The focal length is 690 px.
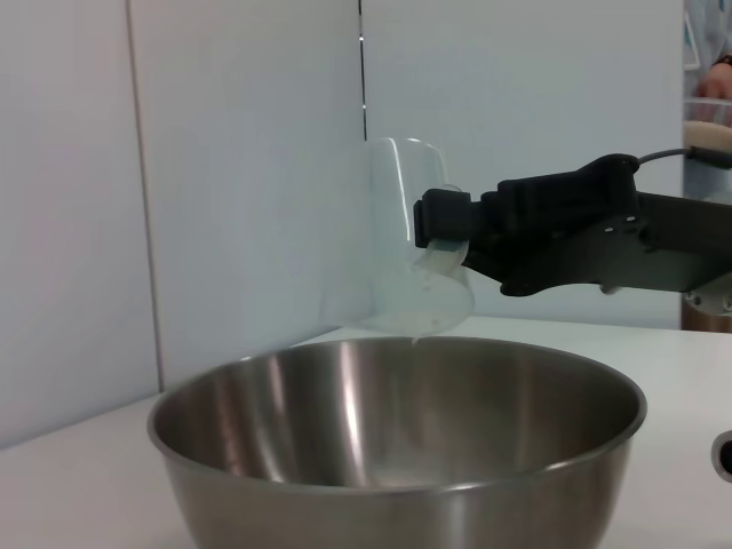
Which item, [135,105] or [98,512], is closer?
[98,512]

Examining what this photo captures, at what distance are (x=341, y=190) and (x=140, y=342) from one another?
363mm

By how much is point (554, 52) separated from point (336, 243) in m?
0.35

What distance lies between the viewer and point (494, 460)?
0.39m

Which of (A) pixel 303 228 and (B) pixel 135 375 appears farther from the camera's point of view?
(A) pixel 303 228

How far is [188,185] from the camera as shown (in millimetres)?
673

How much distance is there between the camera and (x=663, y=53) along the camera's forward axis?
30.80 inches

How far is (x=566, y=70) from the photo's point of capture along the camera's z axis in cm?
82.9

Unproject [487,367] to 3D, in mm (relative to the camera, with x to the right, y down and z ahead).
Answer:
(77, 54, 414)

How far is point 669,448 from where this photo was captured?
46.6cm

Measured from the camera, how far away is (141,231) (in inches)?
24.76

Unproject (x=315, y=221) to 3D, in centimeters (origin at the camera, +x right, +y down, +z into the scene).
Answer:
(-5.3, -7.0, 85.8)

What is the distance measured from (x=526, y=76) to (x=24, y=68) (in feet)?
1.85

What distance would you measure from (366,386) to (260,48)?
0.46 meters

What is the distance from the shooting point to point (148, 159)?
62.9 cm

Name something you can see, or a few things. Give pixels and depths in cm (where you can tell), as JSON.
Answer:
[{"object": "bowl", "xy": [395, 429], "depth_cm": 42.3}, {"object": "cup", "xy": [399, 246]}]

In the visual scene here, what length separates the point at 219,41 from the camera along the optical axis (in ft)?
2.29

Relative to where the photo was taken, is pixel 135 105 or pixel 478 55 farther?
pixel 478 55
